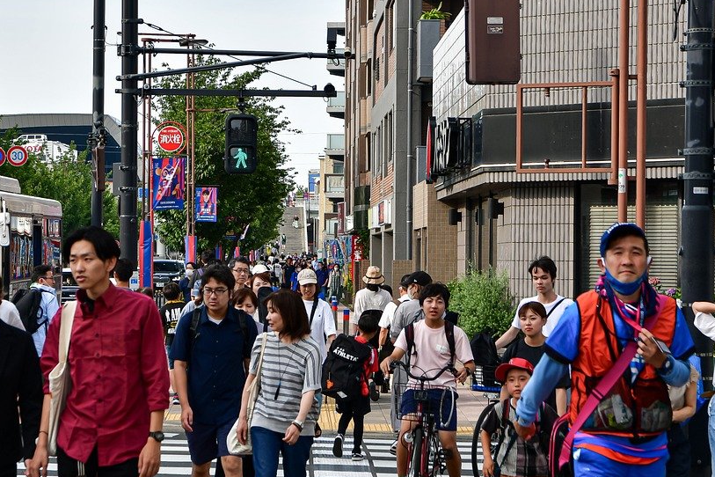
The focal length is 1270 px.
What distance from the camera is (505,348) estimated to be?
10537 mm

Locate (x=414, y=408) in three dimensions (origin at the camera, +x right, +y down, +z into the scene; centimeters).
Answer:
(45, 136, 1018)

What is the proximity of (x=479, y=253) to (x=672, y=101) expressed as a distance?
8087mm

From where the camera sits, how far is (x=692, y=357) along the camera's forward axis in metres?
7.24

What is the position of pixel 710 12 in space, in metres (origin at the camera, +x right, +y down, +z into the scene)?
(2.57, -1.65, 9.41)

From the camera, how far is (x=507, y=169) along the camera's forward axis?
21627 mm

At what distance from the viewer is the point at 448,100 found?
90.7 ft

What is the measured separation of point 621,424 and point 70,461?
8.24 feet

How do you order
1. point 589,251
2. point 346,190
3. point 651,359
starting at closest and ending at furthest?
point 651,359
point 589,251
point 346,190

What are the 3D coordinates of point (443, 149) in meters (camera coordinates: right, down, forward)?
(1.76, -1.83, 26.20)

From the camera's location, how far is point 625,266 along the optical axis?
17.8 feet

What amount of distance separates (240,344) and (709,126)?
148 inches

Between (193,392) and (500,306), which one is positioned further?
(500,306)

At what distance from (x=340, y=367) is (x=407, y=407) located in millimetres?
1633

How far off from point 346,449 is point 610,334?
914 cm

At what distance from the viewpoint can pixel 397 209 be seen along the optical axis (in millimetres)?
38418

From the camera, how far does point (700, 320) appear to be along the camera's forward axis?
9018 mm

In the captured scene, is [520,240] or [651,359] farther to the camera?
[520,240]

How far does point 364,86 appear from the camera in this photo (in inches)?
2149

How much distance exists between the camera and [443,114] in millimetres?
28533

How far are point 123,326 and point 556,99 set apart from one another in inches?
630

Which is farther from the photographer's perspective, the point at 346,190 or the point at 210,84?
the point at 346,190

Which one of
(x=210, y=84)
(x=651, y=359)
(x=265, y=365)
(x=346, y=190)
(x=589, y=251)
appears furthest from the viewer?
(x=346, y=190)
